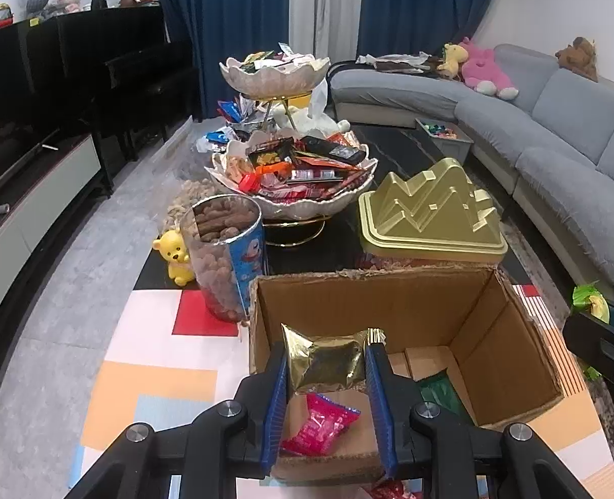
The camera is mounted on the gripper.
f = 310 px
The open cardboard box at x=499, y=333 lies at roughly 10.2 inches from the camera.
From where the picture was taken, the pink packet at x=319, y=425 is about 10.3 inches away.
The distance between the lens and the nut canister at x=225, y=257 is 13.1 inches.
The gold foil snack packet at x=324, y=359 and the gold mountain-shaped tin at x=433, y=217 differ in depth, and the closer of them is the gold foil snack packet.
